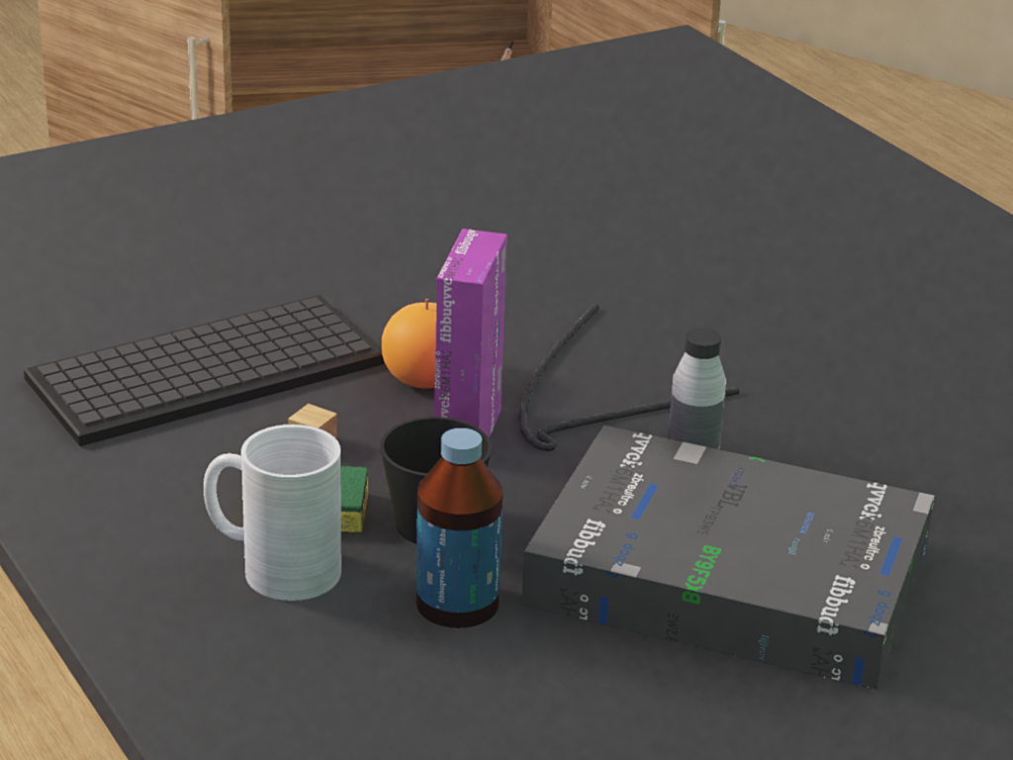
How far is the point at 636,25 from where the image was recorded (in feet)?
10.543

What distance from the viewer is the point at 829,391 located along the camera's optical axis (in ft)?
6.679

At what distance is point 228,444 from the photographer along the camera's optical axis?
6.310 ft

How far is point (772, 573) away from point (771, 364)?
16.53 inches

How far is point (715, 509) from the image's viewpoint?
5.792 feet

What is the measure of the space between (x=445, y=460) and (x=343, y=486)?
0.188 m

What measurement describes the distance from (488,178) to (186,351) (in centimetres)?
50.8

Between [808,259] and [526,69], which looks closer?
[808,259]

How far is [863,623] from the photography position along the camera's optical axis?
1638mm

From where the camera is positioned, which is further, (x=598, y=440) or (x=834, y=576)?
(x=598, y=440)

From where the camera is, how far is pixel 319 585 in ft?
5.679

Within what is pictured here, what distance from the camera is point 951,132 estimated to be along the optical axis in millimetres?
4707

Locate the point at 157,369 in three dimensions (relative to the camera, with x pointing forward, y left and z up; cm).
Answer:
(200.3, 31.6, 0.9)

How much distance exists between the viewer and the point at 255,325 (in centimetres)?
208.1

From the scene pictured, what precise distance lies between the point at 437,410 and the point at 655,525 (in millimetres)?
245

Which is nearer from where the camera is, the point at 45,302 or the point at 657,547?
the point at 657,547

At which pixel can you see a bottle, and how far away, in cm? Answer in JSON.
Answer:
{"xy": [459, 535], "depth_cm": 166.1}

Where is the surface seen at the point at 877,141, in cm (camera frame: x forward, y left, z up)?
(253.0, -42.5, 27.3)
